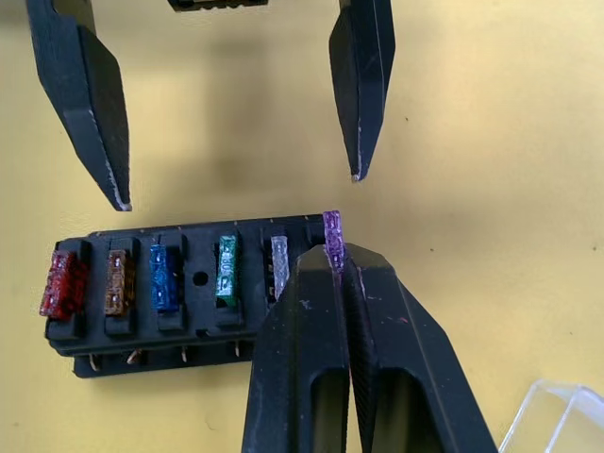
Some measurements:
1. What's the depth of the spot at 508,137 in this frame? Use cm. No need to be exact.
roughly 17 cm
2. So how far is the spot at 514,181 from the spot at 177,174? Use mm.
roughly 147 mm
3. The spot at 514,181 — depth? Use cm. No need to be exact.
roughly 16 cm
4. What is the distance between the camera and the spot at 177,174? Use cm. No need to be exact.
roughly 16 cm
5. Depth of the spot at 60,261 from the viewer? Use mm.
roughly 108 mm
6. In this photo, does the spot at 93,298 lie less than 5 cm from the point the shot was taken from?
no
